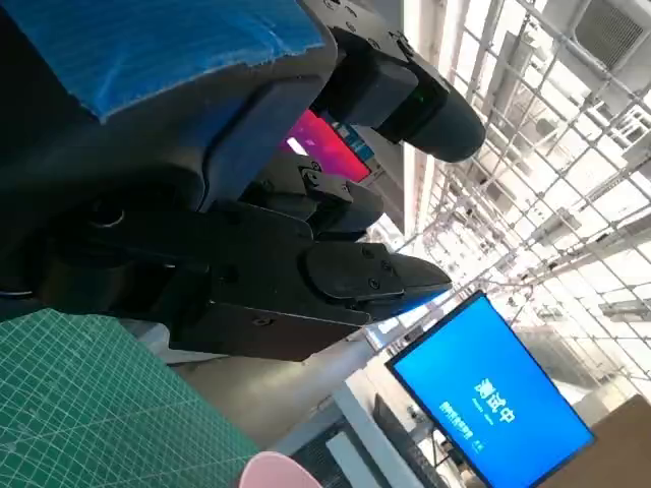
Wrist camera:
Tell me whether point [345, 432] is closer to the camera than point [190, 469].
No
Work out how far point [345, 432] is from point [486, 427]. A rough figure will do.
Roughly 39 centimetres in a straight line.
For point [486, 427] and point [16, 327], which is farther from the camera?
Point [486, 427] is farther.
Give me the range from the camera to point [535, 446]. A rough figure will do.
107 centimetres.
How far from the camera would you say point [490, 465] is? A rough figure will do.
It's roughly 107 centimetres from the lens.
